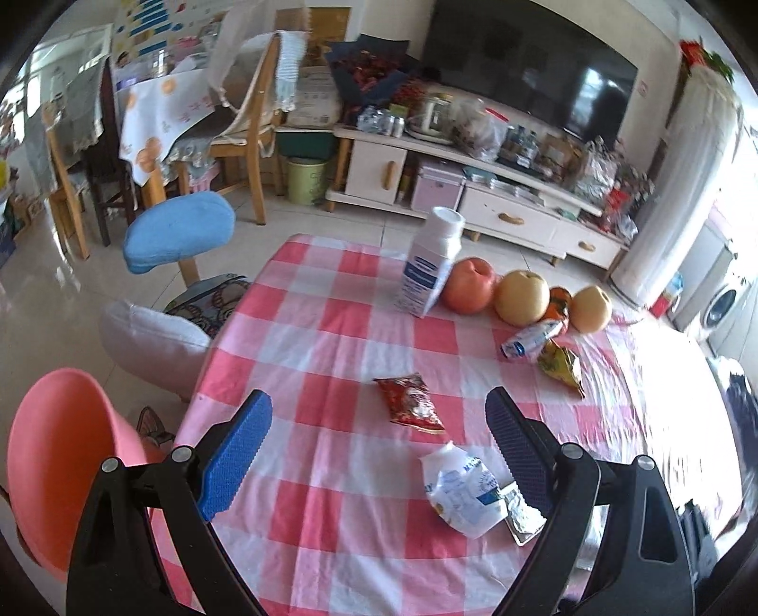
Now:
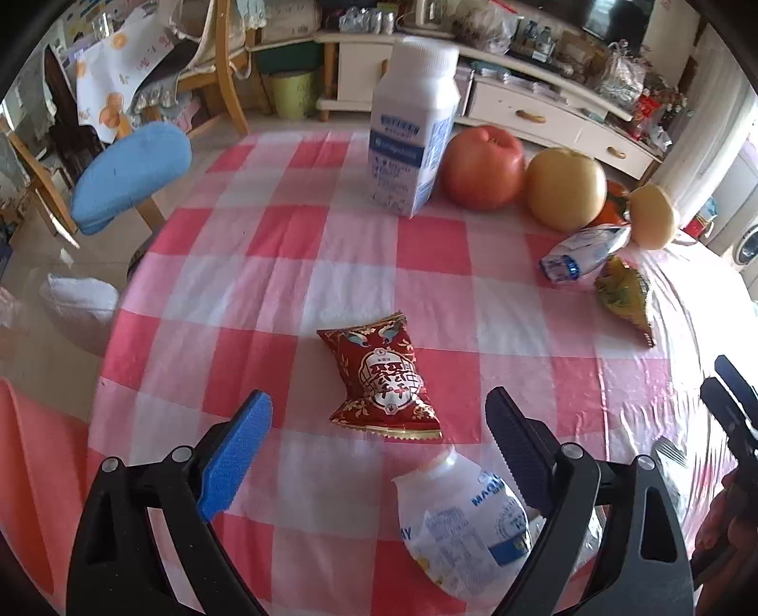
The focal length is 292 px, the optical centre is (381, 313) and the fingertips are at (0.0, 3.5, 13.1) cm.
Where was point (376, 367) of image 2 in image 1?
[412, 395]
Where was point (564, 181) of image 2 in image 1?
[520, 295]
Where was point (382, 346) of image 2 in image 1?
[413, 386]
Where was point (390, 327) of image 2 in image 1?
[415, 379]
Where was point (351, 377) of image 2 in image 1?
[396, 402]
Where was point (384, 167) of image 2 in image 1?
[411, 286]
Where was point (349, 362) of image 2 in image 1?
[396, 394]
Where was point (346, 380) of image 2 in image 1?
[391, 406]
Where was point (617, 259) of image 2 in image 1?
[551, 342]
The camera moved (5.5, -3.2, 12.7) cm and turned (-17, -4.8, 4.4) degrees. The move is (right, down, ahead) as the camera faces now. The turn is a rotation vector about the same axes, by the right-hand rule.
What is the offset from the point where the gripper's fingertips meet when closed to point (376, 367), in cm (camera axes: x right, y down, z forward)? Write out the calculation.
Same point in image 1: (412, 395)
Lens distortion: small
Corrected for the turn = (412, 395) rotated by (17, 4.8, -4.4) degrees = (438, 303)
Disparity in y = 303 - 367 = -64 px
Pixels from centre = 303 - 313 = -10 px
Depth = (focal length · move down - pixels from centre · move ahead) / disparity = (292 · (-3.2) - (-10) · 12.7) / (-64) = (-934.4 - (-127)) / (-64) = -807.4 / (-64) = 12.6 cm
Right of the camera = (x - centre x) · depth / focal length = (376 - 381) · 12.6 / 292 = -0.2 cm
Down from the camera = (y - centre y) · depth / focal length = (367 - 313) · 12.6 / 292 = 2.3 cm
Offset = (right, down, depth) - fingertips = (-0.2, 2.3, 12.6) - (0.0, 3.5, 13.1) = (-0.2, -1.2, -0.5) cm
Between the fingers? maybe
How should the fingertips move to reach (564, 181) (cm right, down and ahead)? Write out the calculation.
Same point in image 1: (520, 295)
Lens distortion: too large to triangulate
Depth by eye ≈ 18.5 cm
Right of the camera ≈ 14.9 cm
Down from the camera ≈ -10.7 cm
Offset = (right, down, depth) - fingertips = (14.9, -10.7, 18.5) - (0.0, 3.5, 13.1) = (14.9, -14.2, 5.4) cm
Between the fingers? no
